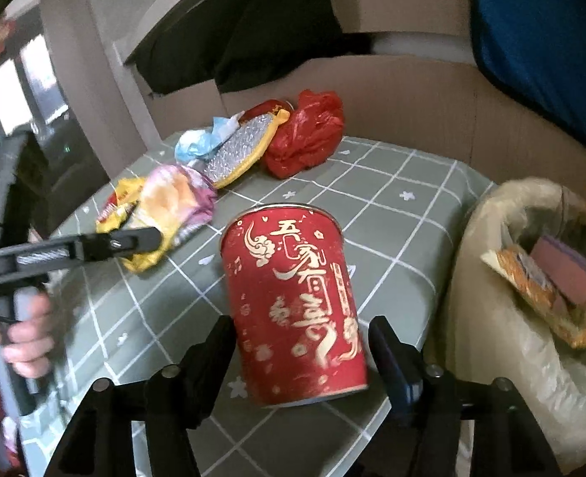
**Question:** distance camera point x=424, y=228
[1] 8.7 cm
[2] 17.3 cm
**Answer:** 2

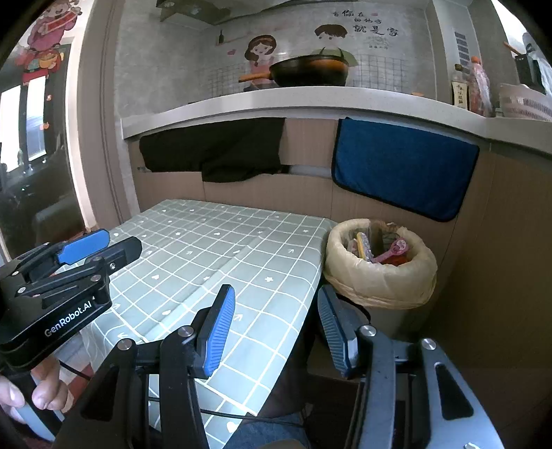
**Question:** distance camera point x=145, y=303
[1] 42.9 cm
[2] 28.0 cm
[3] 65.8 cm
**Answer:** 2

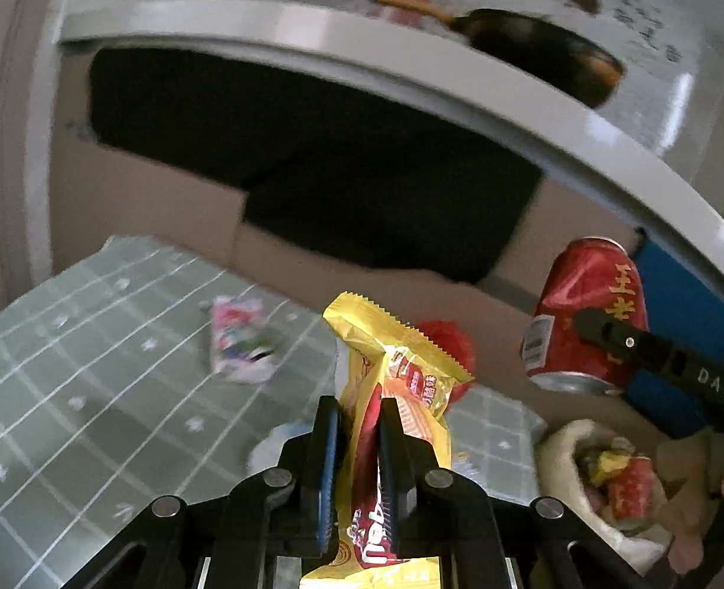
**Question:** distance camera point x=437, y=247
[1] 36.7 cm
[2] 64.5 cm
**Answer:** 1

